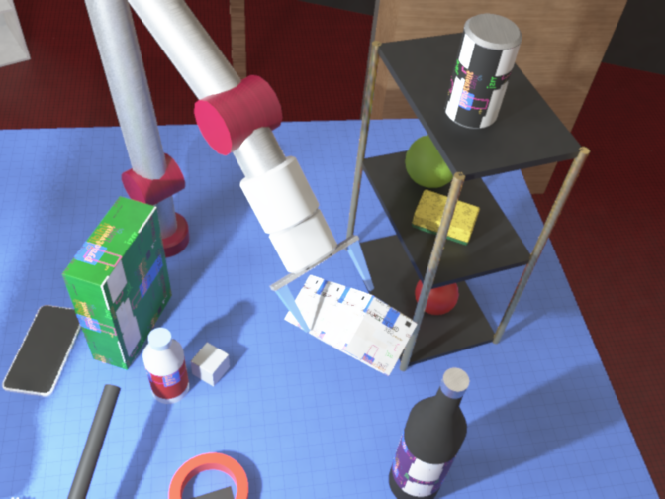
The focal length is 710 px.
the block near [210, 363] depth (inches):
42.7
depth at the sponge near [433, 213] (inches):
40.3
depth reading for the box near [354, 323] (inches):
31.9
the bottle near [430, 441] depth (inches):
33.8
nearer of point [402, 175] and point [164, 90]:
point [402, 175]
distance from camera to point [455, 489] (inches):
40.4
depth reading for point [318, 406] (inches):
43.2
